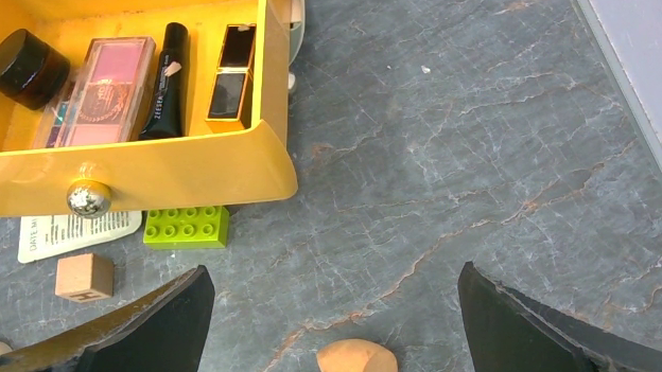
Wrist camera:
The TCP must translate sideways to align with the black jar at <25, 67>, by 0.204 metres left.
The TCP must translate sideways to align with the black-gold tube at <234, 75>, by 0.065 metres left.
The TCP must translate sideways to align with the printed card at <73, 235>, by 0.229 metres left.
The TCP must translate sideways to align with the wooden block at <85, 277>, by 0.194 metres left.
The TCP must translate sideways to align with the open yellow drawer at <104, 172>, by 0.124 metres left.
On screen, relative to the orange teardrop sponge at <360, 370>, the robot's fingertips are higher.
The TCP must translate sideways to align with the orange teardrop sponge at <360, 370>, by 0.015 metres right.
